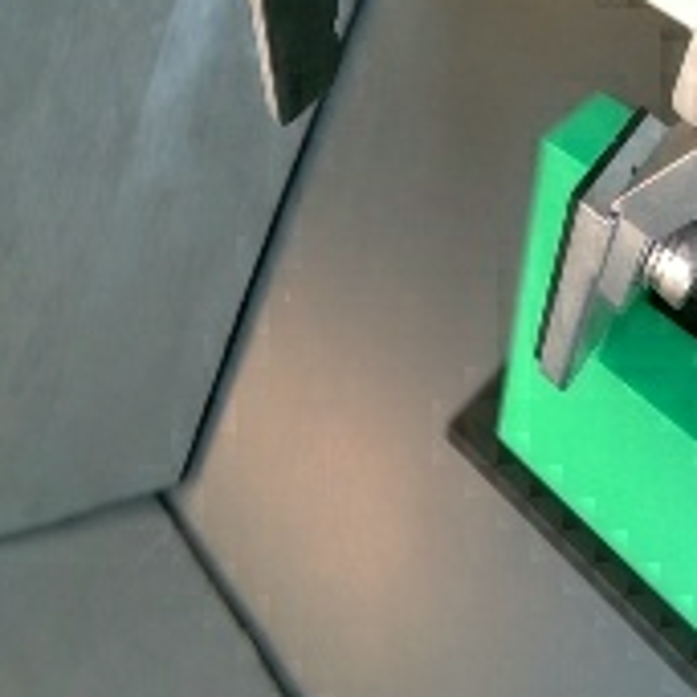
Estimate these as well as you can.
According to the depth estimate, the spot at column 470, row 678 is 278 mm from the camera.
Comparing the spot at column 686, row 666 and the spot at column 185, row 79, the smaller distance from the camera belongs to the spot at column 686, row 666.
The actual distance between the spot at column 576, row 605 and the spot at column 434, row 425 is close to 84 mm.
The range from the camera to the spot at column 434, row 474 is 294 mm.
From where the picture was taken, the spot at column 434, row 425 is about 295 mm away.
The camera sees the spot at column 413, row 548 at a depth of 298 mm.
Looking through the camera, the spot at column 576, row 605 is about 253 mm away.
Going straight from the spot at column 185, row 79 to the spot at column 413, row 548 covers 212 mm.
